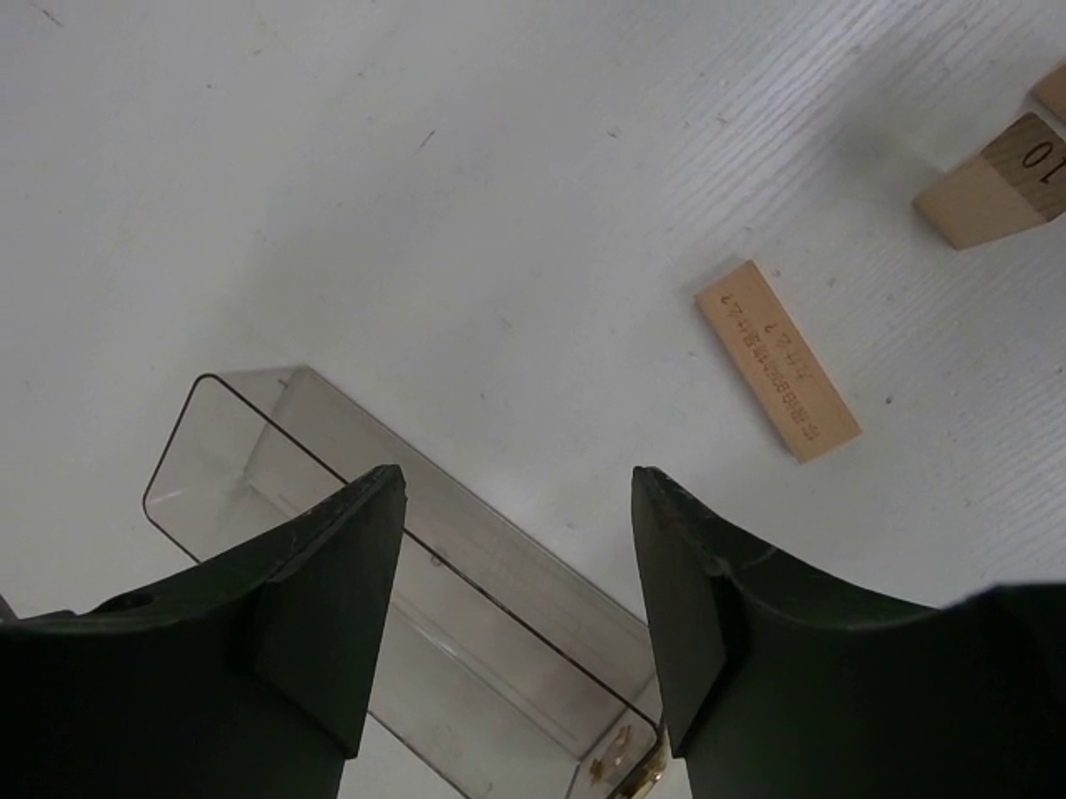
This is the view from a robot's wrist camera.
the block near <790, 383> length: 0.07 meters
